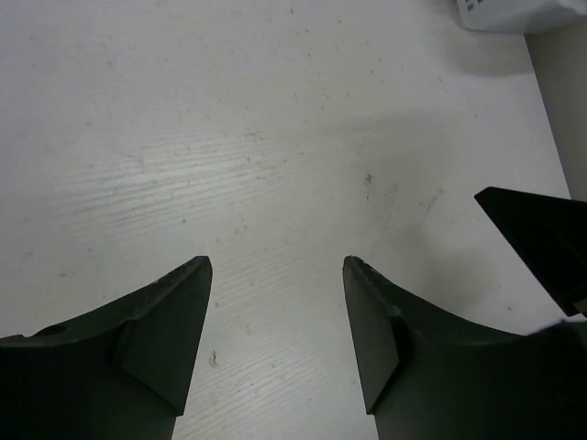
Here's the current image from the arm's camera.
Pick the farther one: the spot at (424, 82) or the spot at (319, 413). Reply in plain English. Measured from the camera, the farther of the spot at (424, 82) and the spot at (319, 413) is the spot at (424, 82).
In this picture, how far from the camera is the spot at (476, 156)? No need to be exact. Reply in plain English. Measured from the camera, the spot at (476, 156) is 41 cm away.
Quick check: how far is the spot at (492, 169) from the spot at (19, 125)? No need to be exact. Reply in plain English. A string stretched from the spot at (492, 169) to the spot at (19, 125) would measure 46 cm.
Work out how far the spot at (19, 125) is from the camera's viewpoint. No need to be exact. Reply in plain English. In this image, the depth of the spot at (19, 125) is roughly 20 cm.
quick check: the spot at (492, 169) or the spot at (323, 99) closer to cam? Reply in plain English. In this photo, of the spot at (492, 169) and the spot at (323, 99), the one closer to the camera is the spot at (323, 99).
